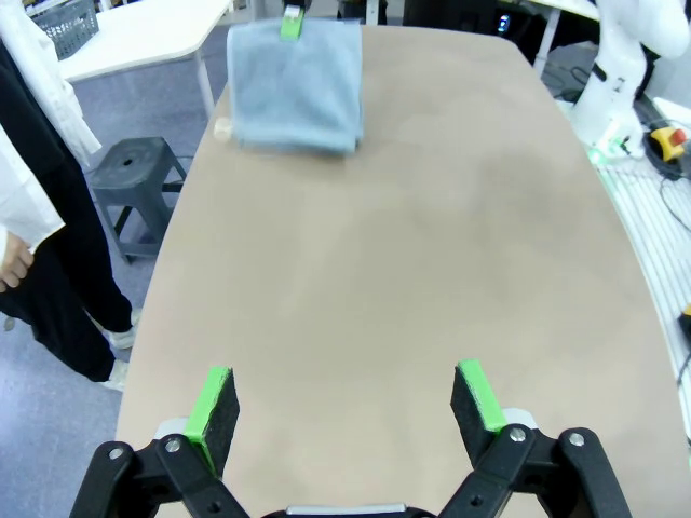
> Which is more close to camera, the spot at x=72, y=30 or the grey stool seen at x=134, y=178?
spot at x=72, y=30
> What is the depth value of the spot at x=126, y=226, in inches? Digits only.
60.5
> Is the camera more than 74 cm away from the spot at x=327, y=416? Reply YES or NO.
NO
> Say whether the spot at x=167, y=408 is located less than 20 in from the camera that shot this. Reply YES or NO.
YES
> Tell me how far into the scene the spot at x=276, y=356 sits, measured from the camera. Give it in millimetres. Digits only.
353
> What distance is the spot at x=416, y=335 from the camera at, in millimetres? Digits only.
365
